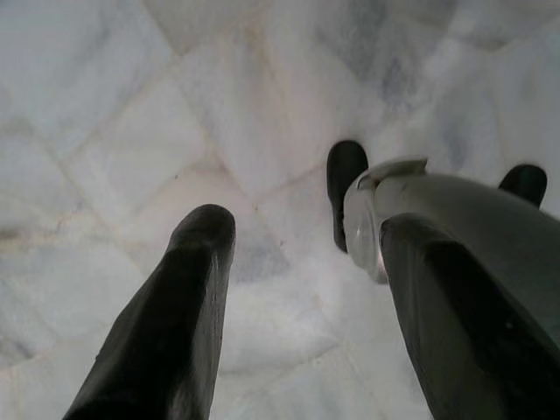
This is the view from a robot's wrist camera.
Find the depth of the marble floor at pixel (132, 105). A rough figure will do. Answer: 60 centimeters.
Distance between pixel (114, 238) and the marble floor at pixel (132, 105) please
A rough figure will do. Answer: 24 centimeters.
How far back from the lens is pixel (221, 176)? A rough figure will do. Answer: 61 centimeters.
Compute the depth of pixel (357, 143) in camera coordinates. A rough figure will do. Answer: 59 centimeters.
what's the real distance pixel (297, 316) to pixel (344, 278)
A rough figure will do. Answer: 11 centimeters.
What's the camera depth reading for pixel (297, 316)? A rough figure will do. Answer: 66 centimeters.
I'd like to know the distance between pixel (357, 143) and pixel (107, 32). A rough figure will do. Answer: 45 centimeters.
